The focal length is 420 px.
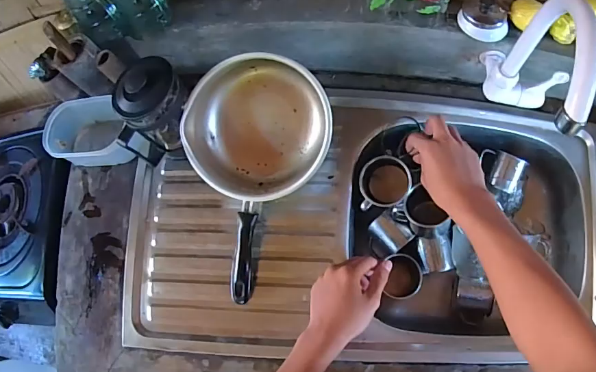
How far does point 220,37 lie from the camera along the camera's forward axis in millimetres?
576

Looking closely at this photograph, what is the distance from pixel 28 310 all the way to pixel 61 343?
379 millimetres

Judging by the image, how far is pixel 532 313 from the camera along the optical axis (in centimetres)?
33.8

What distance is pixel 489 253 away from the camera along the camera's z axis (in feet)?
1.331

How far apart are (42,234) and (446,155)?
65.6 centimetres

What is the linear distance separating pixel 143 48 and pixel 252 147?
234 millimetres

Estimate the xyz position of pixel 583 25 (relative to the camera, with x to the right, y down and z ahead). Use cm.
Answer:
(21.3, -14.6, 26.7)

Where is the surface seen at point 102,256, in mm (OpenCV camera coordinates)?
(-315, 93, 614)

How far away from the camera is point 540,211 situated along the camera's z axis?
0.621 meters

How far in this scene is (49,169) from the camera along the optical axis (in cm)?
66.2

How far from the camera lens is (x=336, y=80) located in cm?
65.0

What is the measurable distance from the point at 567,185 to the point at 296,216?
43.9cm

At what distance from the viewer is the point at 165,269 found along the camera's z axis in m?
0.593

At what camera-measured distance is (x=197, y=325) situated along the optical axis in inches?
22.24

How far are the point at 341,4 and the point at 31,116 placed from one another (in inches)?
25.59

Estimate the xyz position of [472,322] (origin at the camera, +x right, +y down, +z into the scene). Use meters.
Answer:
(0.273, 0.212, 0.598)

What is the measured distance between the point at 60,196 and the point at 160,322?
0.290 metres

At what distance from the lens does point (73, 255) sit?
615 mm
